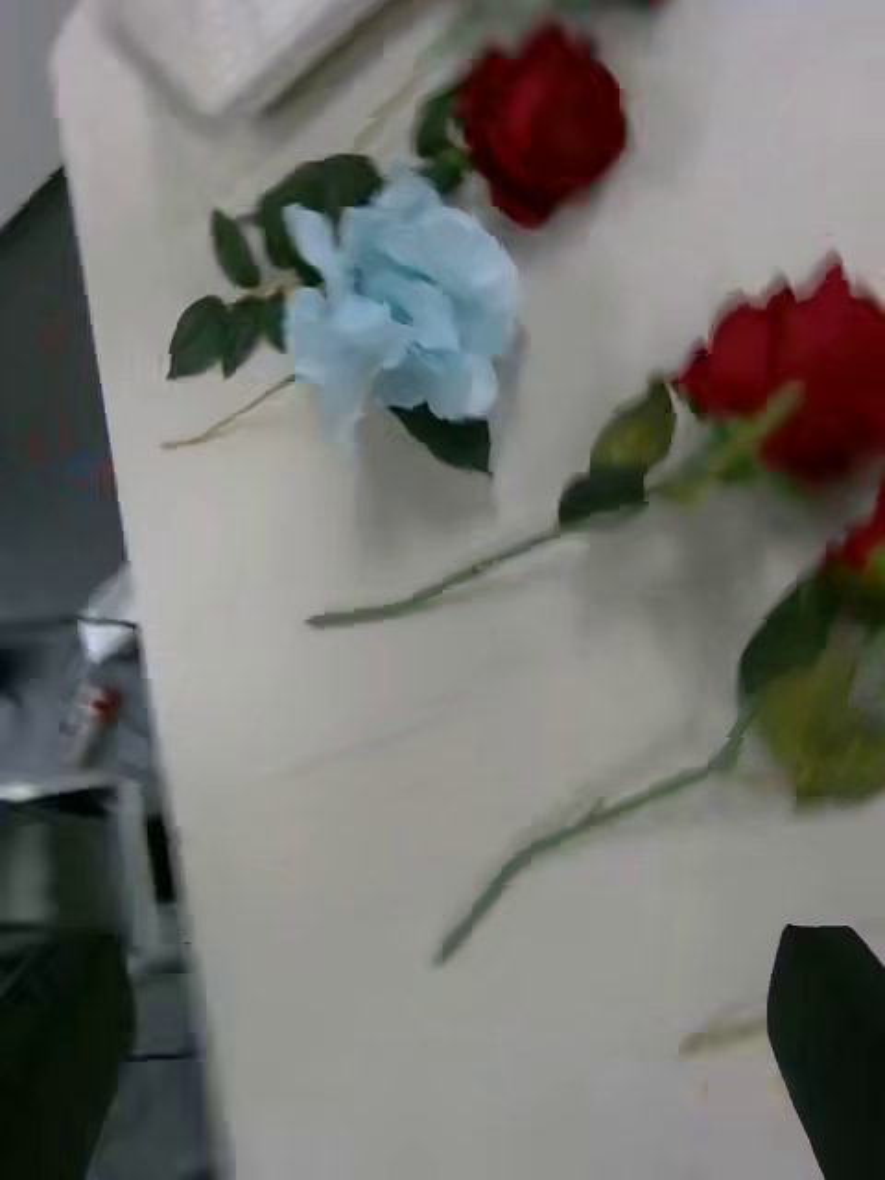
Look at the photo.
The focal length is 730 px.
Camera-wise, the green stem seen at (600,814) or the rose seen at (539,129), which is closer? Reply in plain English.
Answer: The green stem is the nearer one.
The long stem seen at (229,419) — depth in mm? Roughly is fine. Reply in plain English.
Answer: Looks like 497 millimeters.
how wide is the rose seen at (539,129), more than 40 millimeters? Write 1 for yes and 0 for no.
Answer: 1
